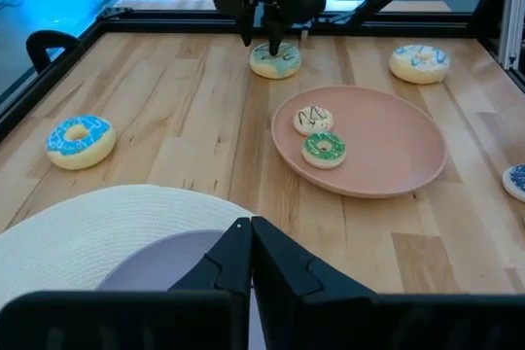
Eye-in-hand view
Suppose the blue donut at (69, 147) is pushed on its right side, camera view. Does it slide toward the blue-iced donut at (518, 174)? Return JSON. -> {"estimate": "no"}
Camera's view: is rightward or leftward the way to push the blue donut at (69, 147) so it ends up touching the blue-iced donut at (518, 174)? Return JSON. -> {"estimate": "rightward"}
